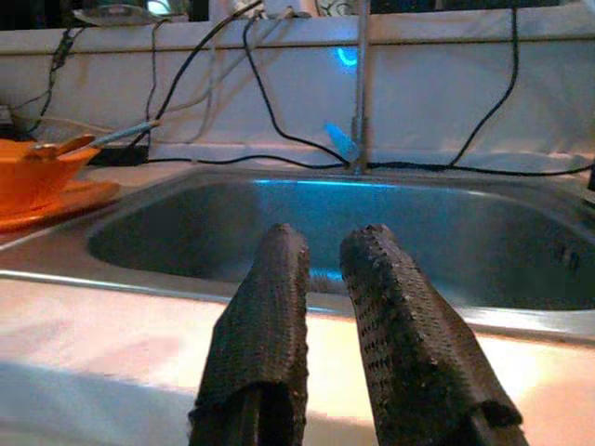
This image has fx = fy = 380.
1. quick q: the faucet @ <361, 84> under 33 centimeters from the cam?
No
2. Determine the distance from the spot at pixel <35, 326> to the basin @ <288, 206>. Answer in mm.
The segment joining the spot at pixel <35, 326> and the basin @ <288, 206> has a length of 410 millimeters.
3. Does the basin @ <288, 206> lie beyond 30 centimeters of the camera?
Yes
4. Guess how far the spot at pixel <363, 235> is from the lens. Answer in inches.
From where the picture was taken, the spot at pixel <363, 235> is about 3.9 inches away.
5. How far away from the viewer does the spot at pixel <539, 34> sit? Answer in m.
The distance from the camera to the spot at pixel <539, 34> is 0.507 meters.
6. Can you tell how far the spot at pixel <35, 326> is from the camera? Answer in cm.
The spot at pixel <35, 326> lies at roughly 20.3 centimeters from the camera.
